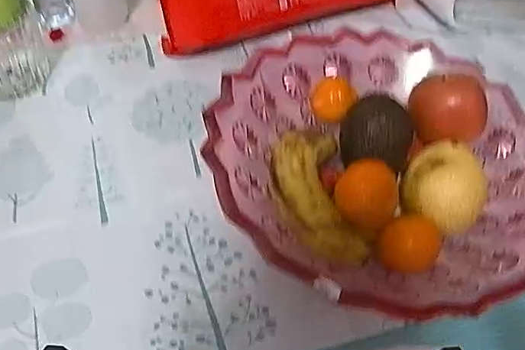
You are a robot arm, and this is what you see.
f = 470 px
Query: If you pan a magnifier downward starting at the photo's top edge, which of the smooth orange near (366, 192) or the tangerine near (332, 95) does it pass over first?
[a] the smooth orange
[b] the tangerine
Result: [b] the tangerine
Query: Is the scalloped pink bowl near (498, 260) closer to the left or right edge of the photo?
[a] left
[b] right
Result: [b] right
